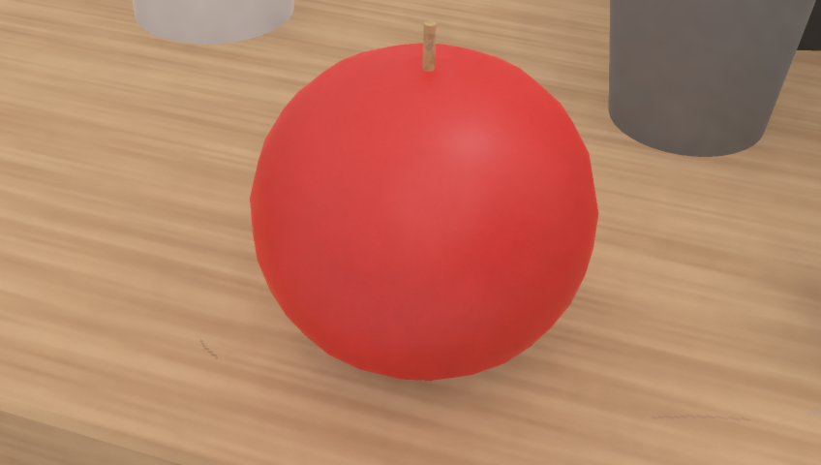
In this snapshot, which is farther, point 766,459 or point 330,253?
point 766,459

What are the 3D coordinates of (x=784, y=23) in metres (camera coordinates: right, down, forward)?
(0.106, -0.059, 0.307)

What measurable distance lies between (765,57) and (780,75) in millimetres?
14

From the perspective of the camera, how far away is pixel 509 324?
0.724 feet

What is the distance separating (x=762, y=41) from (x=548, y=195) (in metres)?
0.126

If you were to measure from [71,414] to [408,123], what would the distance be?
10.1 cm

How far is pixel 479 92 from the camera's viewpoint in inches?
8.67

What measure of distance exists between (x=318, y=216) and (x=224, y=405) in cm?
5.7

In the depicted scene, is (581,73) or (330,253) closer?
(330,253)

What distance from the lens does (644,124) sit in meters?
0.335

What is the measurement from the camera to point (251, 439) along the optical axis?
0.237 meters

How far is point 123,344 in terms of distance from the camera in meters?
0.261

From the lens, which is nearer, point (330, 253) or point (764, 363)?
point (330, 253)

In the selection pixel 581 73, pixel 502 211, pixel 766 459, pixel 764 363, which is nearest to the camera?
pixel 502 211

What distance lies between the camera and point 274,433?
238 mm

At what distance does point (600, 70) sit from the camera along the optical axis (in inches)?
14.95

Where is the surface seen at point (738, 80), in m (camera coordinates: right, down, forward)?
(0.095, -0.044, 0.316)

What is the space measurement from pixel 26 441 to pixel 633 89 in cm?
19.9

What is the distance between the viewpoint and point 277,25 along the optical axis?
1.315ft

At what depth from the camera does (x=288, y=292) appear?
0.226m

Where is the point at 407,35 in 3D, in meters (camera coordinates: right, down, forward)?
(-0.001, -0.072, 0.399)

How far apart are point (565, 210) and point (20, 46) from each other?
0.801ft

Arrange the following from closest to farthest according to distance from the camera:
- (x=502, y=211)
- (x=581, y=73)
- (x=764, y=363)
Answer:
(x=502, y=211) → (x=764, y=363) → (x=581, y=73)
